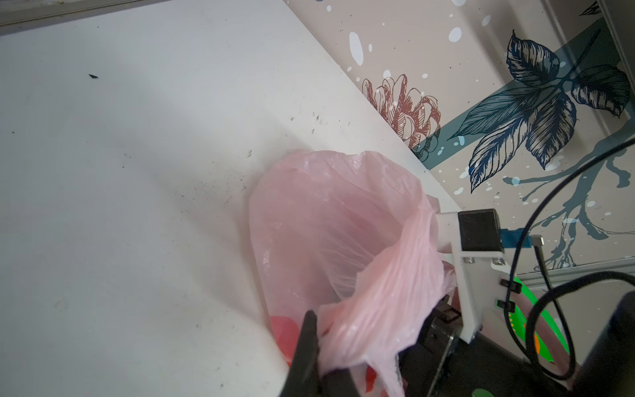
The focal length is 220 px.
Prompt: How far into the scene is the spot at (x=176, y=230), counting from the camera, in centimeters? Return JSON.
Response: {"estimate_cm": 19.1}

Prompt: Is it more than 40 centimetres from the camera to the spot at (x=240, y=369)? Return JSON.
Response: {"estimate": false}

Prompt: Depth estimate for the spot at (x=88, y=323), please. Report lengths in centimeters. Return JSON.
Response: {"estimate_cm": 14.1}

Prompt: I'd like the distance from the camera to the spot at (x=88, y=376). Report lengths in centimeters. Return JSON.
Response: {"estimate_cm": 13.3}

Prompt: From the viewpoint of this shot, is the spot at (x=156, y=95) under 40 centimetres away? Return JSON.
Response: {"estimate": true}

Prompt: How much distance separates the camera from the spot at (x=259, y=367), in centimeters? Return JSON.
Response: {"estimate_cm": 19.0}

